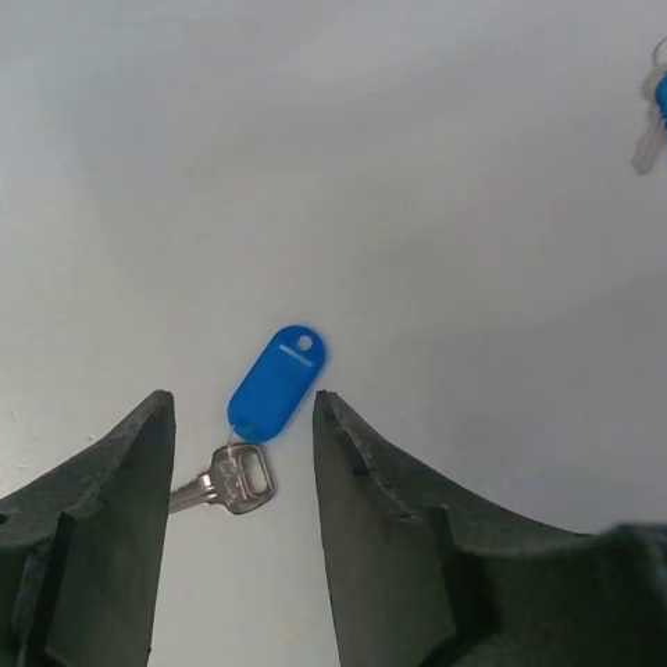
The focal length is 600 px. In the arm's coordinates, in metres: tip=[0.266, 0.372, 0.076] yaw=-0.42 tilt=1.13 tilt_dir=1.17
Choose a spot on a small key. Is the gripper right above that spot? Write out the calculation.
Small key: at (221, 487)
Spot straight below the gripper: (251, 427)
Error right in the picture ≈ -0.011 m
Error up in the picture ≈ -0.021 m
Picture right, in the arm's axes = (cos(yaw), sin(yaw)) = (cos(-0.42), sin(-0.42)) = (0.913, -0.408)
Picture up, in the arm's axes = (-sin(yaw), cos(yaw)) = (0.408, 0.913)
Move = error right × picture right + error up × picture up = -0.011 × (0.913, -0.408) + (-0.021) × (0.408, 0.913) = (-0.019, -0.015) m
New position = tip + move = (0.266, 0.372) + (-0.019, -0.015) = (0.247, 0.357) m
Length of the move = √((-0.019)² + (-0.015)²) = 0.024 m
Lined up (within 0.02 m)? 0.024 ≥ 0.02, so no
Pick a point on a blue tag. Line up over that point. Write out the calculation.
Blue tag: at (282, 374)
Spot straight below the gripper: (251, 427)
Error right in the picture ≈ 0.011 m
Error up in the picture ≈ 0.019 m
Picture right, in the arm's axes = (cos(yaw), sin(yaw)) = (cos(-0.42), sin(-0.42)) = (0.913, -0.408)
Picture up, in the arm's axes = (-sin(yaw), cos(yaw)) = (0.408, 0.913)
Move = error right × picture right + error up × picture up = 0.011 × (0.913, -0.408) + 0.019 × (0.408, 0.913) = (0.018, 0.013) m
New position = tip + move = (0.266, 0.372) + (0.018, 0.013) = (0.284, 0.385) m
Length of the move = √(0.018² + 0.013²) = 0.022 m
Lined up to begin with (within 0.02 m)? 0.022 ≥ 0.02, so no
